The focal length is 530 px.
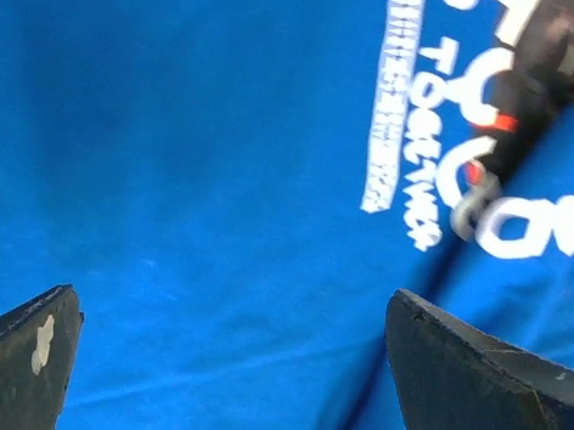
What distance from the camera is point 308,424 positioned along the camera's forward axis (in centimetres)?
28.8

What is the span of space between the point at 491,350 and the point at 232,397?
0.175 metres

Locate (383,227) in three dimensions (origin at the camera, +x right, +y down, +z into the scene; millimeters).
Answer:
(43, 6, 245)

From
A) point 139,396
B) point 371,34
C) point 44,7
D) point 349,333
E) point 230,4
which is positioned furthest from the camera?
point 349,333

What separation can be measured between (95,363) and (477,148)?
19.2cm

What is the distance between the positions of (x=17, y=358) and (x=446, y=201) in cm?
20.5

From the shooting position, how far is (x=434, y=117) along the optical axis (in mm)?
229

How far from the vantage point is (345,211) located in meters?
0.230

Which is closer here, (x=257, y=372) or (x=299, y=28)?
(x=299, y=28)

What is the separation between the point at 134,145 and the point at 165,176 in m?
0.017

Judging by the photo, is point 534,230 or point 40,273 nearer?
point 40,273

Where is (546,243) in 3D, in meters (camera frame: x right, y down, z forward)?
(0.124, 0.014, 0.268)

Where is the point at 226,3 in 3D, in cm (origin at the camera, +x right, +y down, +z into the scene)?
(-2.0, -6.7, 16.8)

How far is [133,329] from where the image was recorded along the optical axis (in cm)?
20.6

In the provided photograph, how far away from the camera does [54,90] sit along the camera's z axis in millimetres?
154

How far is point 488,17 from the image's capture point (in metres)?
0.219

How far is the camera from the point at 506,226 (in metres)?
0.256

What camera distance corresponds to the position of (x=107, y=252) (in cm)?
18.5

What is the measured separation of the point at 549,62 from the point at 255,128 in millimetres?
141

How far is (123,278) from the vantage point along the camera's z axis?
0.193 meters

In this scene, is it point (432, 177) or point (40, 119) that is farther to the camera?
point (432, 177)

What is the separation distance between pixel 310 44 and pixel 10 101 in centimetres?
10.2

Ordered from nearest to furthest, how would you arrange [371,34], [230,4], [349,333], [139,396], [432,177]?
[230,4], [371,34], [139,396], [432,177], [349,333]
